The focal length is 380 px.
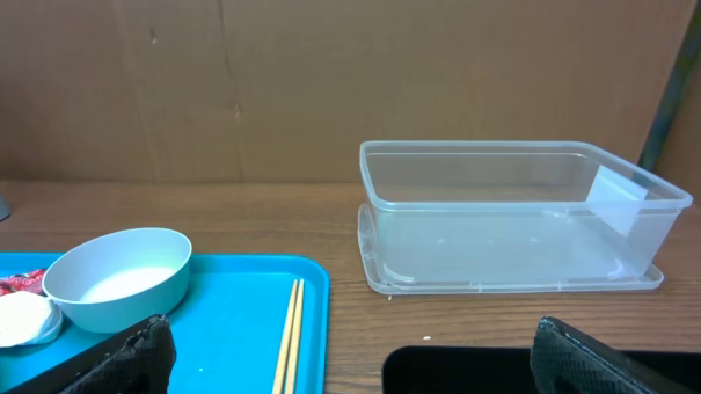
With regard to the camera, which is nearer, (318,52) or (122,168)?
(318,52)

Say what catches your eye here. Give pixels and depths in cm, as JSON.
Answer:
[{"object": "tub", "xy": [506, 223], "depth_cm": 35.9}, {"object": "bowl", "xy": [116, 278], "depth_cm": 38.9}]

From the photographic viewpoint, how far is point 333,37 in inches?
21.27

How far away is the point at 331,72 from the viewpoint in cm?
56.2

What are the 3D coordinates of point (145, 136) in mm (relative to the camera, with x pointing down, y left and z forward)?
(-97, 327, 598)

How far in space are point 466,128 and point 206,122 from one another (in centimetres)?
41.4

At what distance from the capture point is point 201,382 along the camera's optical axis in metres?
0.287

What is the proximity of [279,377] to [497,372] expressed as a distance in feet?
0.538

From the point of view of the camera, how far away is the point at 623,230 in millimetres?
369

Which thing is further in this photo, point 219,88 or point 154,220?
point 219,88

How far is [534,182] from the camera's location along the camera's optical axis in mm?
526

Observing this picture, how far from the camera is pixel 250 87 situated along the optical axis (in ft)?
1.865

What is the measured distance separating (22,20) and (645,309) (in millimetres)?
845

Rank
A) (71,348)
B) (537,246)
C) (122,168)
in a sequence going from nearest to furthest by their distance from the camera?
1. (71,348)
2. (537,246)
3. (122,168)

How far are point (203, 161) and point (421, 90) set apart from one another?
0.370 meters

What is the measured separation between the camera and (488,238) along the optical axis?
36.7 centimetres

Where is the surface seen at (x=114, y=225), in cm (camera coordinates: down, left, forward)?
(3.8, 32.0, 50.5)

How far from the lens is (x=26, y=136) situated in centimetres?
59.4
